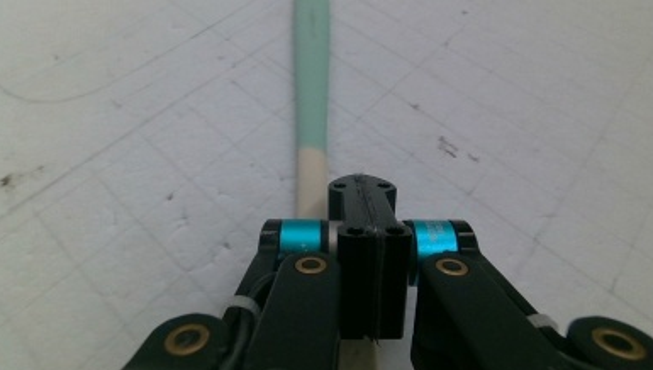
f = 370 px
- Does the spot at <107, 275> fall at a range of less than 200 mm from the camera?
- yes
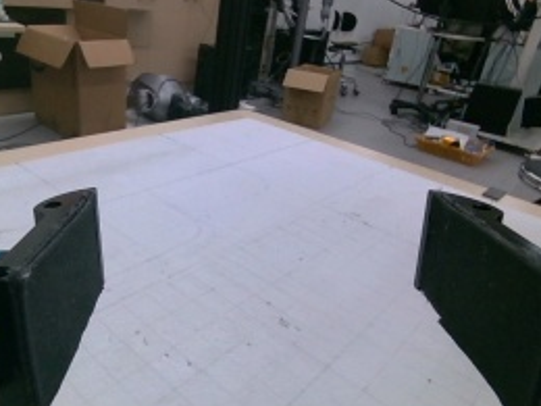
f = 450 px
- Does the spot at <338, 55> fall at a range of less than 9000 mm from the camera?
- yes
